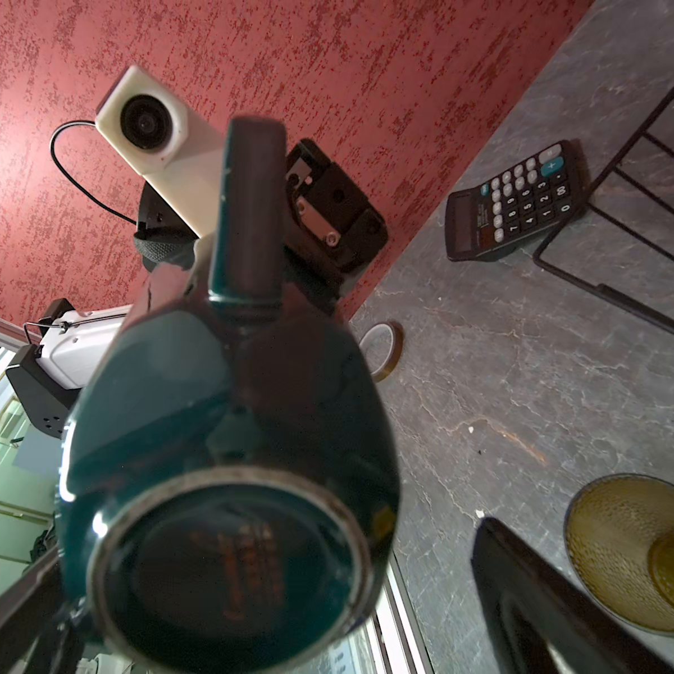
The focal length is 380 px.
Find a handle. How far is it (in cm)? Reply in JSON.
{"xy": [249, 256], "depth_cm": 7.6}
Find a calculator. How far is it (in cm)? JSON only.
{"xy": [500, 214], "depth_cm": 46.9}
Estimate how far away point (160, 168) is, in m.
0.174
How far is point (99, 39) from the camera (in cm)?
53.3
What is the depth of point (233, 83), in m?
0.575
